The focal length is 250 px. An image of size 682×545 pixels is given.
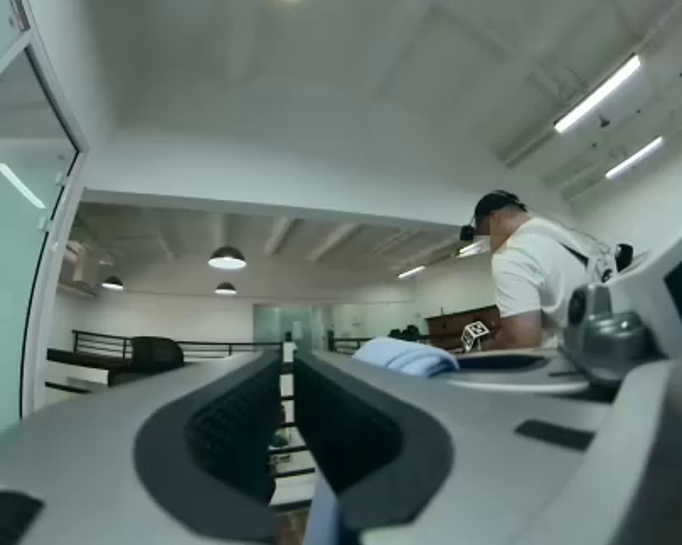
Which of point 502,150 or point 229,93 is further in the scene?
point 502,150

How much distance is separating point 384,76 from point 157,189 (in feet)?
8.991

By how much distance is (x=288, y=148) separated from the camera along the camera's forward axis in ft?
7.048

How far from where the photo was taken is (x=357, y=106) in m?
2.702

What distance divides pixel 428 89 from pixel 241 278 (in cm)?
681.5

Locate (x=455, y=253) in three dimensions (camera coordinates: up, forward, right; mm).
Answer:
(511, 7524, 3441)

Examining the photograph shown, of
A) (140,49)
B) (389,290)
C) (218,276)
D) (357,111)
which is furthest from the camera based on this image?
(389,290)

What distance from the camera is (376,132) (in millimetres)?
2727

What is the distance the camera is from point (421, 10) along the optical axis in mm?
1711

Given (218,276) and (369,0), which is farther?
(218,276)

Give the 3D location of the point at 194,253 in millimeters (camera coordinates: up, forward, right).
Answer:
(478, 6735, -4328)

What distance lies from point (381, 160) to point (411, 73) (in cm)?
119.9

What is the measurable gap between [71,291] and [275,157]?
6963 millimetres

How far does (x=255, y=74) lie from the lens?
2132 millimetres

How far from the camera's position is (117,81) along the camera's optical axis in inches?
47.79

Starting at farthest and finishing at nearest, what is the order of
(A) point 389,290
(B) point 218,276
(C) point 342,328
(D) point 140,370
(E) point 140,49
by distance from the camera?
(A) point 389,290
(C) point 342,328
(B) point 218,276
(E) point 140,49
(D) point 140,370

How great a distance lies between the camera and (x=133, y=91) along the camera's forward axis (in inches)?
60.74

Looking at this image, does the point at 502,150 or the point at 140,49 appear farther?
the point at 502,150

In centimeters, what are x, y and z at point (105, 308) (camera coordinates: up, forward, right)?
(-132.0, 539.4, -653.8)

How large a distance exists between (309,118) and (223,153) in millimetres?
1049

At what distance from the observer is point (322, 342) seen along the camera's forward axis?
336.75 inches

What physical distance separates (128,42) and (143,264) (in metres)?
6.653

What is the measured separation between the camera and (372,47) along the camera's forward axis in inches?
81.83
